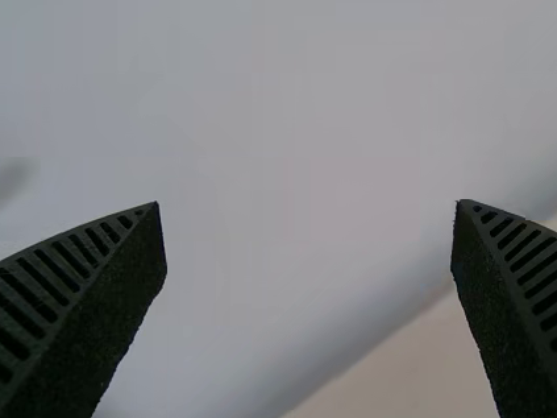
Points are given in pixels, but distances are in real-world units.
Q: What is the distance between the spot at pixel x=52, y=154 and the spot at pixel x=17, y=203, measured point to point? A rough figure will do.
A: ~5 centimeters.
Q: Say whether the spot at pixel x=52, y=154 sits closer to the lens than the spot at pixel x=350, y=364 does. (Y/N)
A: Y.
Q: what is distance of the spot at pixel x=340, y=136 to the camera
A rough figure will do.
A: ~54 centimeters.
